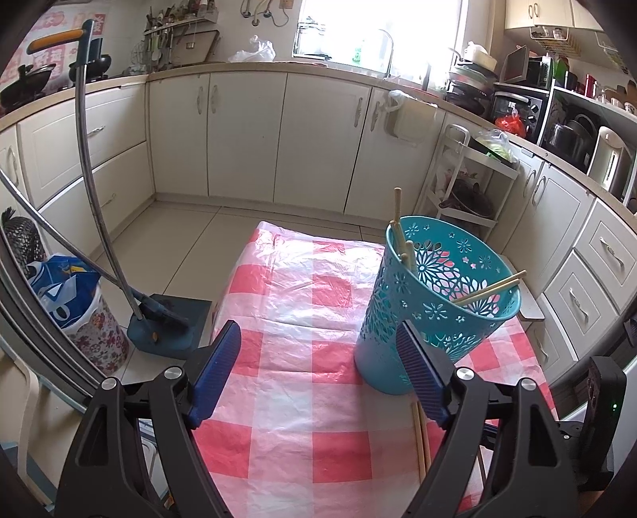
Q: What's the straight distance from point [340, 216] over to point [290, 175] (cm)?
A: Roughly 34.0 centimetres.
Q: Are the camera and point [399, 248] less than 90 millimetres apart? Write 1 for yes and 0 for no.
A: 0
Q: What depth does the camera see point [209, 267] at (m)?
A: Roughly 0.930 metres.
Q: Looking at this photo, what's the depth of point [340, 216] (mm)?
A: Roughly 1286 millimetres.
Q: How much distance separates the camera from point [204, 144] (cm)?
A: Roughly 102.8 centimetres.
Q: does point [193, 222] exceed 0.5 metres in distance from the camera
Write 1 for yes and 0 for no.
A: 1
